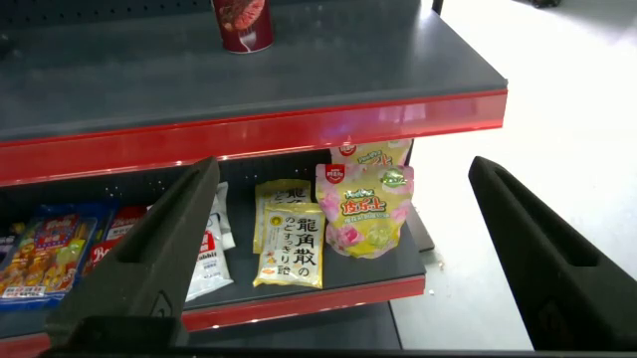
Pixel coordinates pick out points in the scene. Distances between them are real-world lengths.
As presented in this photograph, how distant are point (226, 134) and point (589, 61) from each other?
2.558 metres

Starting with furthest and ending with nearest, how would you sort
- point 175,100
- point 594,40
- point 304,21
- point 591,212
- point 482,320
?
1. point 594,40
2. point 591,212
3. point 482,320
4. point 304,21
5. point 175,100

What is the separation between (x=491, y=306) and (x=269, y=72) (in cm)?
113.8

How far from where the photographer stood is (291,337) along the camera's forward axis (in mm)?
952

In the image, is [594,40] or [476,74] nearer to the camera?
[476,74]

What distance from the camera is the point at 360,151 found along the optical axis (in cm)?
57.9

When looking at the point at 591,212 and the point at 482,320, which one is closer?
the point at 482,320

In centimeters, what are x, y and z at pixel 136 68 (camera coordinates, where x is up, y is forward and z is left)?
(13.8, 39.2, 22.2)

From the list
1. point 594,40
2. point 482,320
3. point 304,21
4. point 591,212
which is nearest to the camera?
point 304,21

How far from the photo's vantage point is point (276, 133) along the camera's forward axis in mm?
319

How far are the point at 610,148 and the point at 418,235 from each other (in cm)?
108.9

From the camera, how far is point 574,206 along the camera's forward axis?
136.6cm

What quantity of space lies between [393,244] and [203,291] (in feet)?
1.293

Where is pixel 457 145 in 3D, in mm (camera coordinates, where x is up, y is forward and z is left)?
(183, 1657, -692)

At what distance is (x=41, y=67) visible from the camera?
405 mm

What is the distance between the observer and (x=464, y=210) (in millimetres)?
1400

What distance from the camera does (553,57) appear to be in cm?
208.5

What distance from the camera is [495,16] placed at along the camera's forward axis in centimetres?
243.6

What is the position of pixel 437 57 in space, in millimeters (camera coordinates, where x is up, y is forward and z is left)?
(147, 383, -137)

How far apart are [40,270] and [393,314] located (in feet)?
3.157

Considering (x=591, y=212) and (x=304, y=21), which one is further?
(x=591, y=212)

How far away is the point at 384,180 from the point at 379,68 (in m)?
0.256

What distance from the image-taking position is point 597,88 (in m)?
1.855
